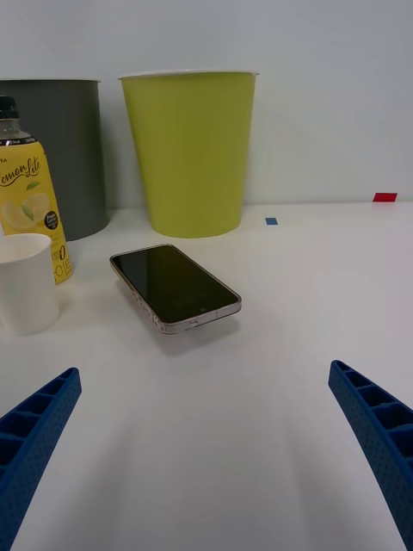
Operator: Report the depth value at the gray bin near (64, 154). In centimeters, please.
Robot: 48.5 centimeters
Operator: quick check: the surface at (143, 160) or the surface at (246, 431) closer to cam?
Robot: the surface at (246, 431)
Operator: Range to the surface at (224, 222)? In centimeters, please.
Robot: 54.6 centimeters
